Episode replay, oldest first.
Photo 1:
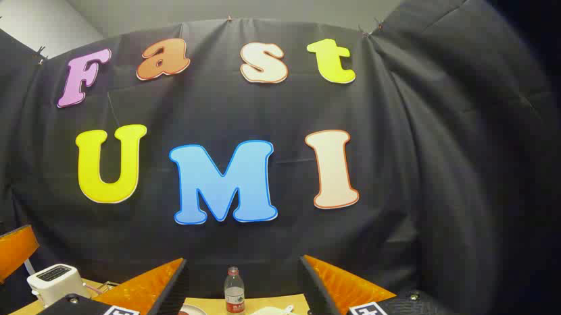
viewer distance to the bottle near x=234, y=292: 50 cm.
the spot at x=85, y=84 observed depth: 59 cm.
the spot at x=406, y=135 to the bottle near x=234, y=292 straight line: 91 cm.
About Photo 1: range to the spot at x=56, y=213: 46 cm.
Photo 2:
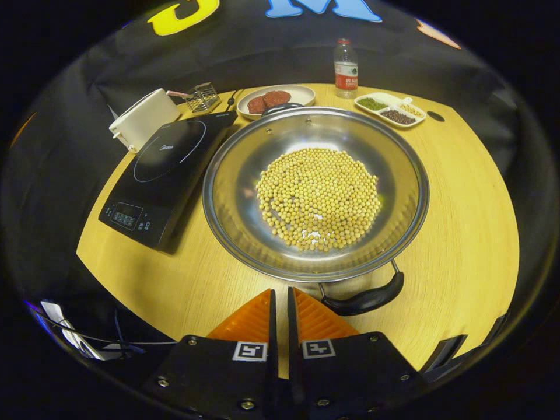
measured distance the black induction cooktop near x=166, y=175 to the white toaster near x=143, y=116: 30 cm.
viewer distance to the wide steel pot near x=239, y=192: 25 cm.
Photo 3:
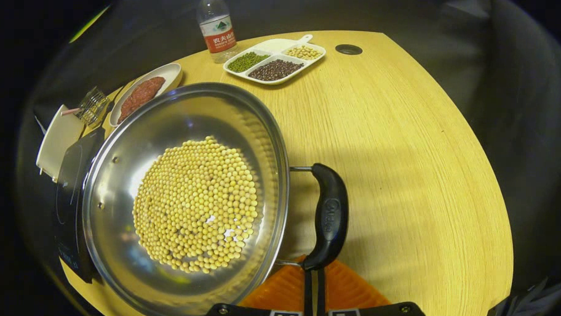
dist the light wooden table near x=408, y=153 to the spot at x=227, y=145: 21 cm.
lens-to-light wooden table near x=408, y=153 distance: 19 cm.
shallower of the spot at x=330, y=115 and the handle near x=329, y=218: The handle near x=329, y=218.
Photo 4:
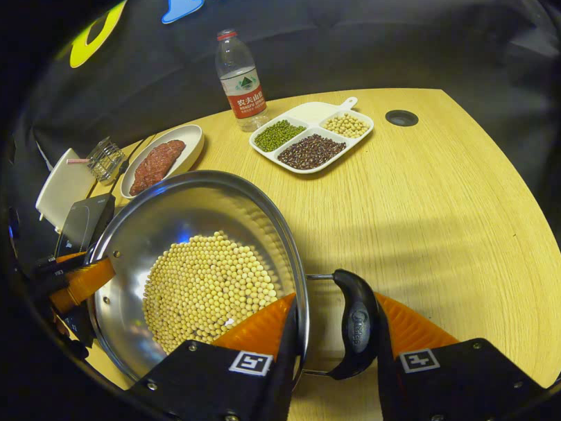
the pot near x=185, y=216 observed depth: 25 cm.
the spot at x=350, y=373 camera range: 9 cm.
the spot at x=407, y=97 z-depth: 33 cm.
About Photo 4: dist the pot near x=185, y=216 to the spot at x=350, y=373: 24 cm.
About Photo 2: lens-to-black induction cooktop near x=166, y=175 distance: 28 cm.
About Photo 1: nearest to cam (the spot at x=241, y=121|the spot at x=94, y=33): The spot at x=241, y=121.
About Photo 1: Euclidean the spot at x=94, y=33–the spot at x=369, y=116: 195 cm.
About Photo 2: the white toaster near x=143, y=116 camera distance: 35 cm.
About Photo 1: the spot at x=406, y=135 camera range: 80 cm.
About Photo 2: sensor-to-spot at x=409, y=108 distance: 33 cm.
